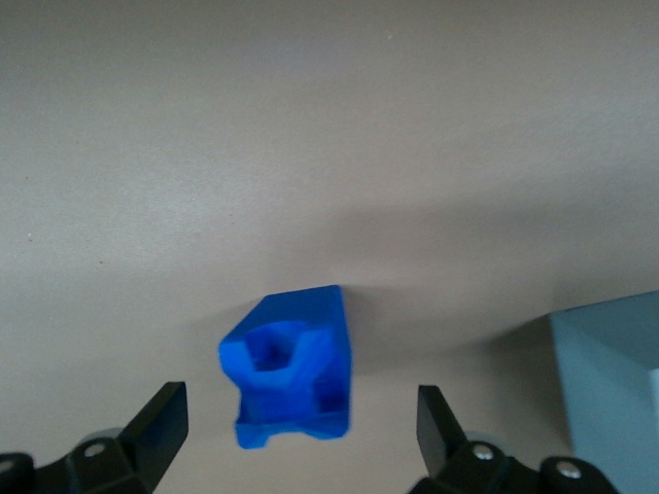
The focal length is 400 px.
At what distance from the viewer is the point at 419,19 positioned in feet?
0.693

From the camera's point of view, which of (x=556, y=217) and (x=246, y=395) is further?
(x=556, y=217)

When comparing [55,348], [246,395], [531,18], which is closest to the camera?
[246,395]

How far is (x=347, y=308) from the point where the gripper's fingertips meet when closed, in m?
0.078

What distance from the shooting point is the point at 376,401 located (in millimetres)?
234

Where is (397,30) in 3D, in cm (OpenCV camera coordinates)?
(3.4, -11.7, 21.2)

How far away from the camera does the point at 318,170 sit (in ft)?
0.727

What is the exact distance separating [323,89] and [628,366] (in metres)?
0.196

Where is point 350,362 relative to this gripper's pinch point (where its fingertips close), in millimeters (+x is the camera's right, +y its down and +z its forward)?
(18, 8, 55)

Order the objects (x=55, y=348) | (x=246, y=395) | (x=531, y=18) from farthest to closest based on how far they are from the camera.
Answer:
(x=55, y=348)
(x=531, y=18)
(x=246, y=395)

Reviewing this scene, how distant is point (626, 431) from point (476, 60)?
0.197m

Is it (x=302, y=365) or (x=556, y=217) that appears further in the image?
(x=556, y=217)

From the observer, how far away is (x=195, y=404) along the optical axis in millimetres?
239

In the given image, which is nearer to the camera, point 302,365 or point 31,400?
point 302,365

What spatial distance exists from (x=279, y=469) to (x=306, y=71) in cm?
23.4

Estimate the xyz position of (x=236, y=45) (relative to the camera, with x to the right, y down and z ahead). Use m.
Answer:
(-0.054, -0.111, 0.216)

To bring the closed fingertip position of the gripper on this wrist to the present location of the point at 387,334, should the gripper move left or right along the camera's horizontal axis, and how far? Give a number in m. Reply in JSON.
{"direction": "right", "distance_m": 0.041}

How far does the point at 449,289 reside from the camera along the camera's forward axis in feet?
0.741

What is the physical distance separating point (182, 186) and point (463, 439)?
19.1 cm

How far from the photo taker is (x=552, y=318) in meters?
0.224

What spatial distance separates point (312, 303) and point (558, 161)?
0.155 meters

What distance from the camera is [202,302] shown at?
0.761 feet

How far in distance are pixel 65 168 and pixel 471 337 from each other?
0.831 ft

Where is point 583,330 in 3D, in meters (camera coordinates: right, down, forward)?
(0.125, 0.042, 0.197)

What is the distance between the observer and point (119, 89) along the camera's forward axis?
221 mm

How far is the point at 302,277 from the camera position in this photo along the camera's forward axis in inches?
8.99

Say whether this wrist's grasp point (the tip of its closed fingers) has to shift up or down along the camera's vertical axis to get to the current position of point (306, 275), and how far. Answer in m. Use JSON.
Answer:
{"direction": "up", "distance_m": 0.037}
